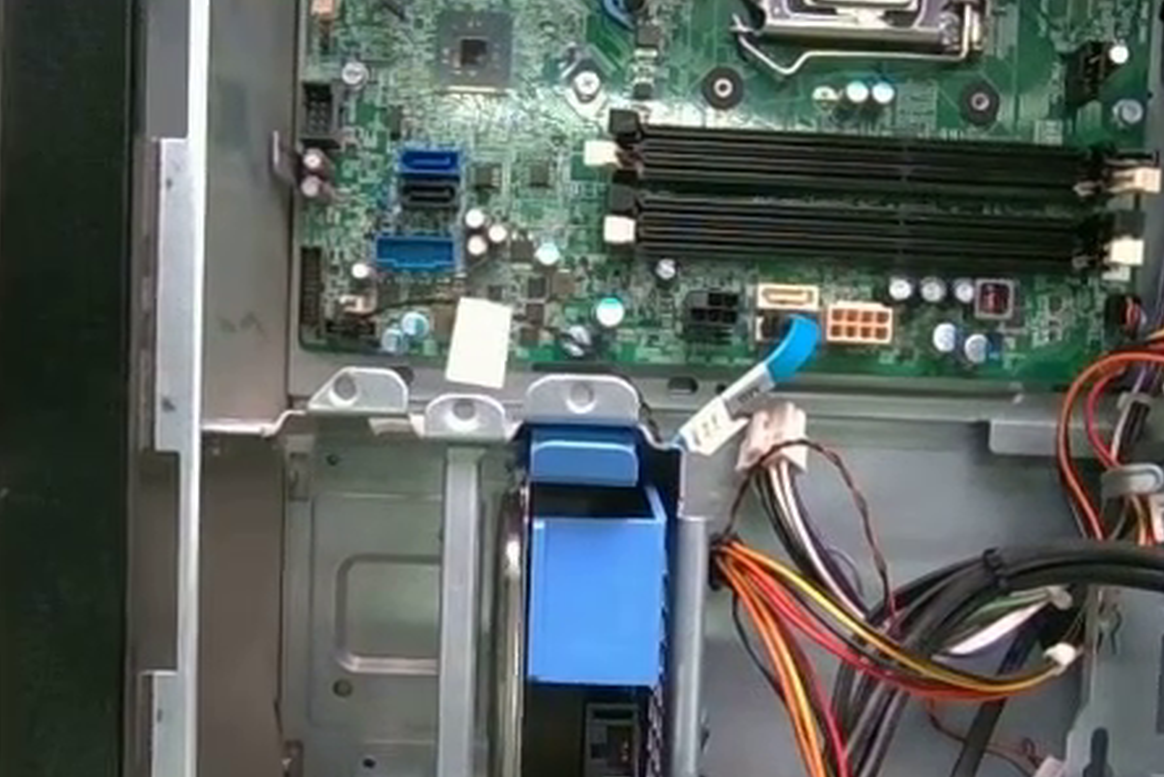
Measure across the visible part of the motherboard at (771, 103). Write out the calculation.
Real size ≈ 24.5 cm
Edge pixels: (301, 91), (1148, 113)
Size in pixels = √((1148 − 301)² + (113 − 91)²) = 847 px
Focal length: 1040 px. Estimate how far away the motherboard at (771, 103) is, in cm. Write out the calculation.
Depth = focal length × real size / size in pixels = 1040 × 24.5 / 847 = 30.1 cm
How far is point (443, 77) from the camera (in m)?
0.297
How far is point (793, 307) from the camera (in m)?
0.295
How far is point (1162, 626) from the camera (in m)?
0.267
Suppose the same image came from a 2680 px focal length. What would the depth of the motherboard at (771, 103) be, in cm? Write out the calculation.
Depth = focal length × real size / size in pixels = 2680 × 24.5 / 847 = 77.5 cm
